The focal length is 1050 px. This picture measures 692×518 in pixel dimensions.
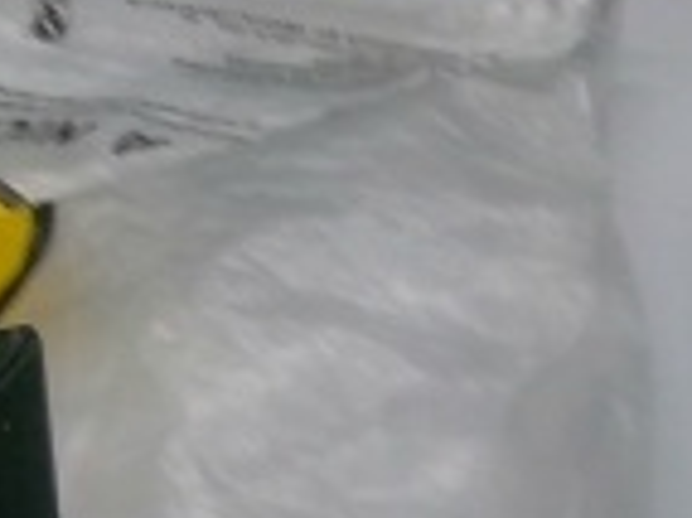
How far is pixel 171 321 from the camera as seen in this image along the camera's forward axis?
244 millimetres

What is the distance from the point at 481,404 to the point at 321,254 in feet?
0.215

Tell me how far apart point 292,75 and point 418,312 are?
0.121 m

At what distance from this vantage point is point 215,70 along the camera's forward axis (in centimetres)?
34.9

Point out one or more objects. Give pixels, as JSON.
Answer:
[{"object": "clear plastic bag", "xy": [321, 375]}]

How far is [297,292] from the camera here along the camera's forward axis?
25.4 centimetres

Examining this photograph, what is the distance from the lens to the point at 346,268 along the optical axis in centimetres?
26.2

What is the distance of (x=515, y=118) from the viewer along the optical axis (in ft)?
1.013

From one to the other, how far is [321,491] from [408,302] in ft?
0.200

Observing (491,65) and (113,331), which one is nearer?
(113,331)

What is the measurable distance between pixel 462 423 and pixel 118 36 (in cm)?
21.4

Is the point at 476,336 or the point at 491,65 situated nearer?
the point at 476,336

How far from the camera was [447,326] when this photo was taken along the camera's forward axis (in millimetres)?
243

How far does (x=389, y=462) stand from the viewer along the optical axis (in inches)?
8.27

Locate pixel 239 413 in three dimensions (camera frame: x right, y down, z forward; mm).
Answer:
(-23, 33, 224)

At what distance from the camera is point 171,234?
273mm

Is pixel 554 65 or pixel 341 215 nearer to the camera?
pixel 341 215

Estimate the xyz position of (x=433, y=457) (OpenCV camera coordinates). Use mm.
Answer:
(18, 40, 210)
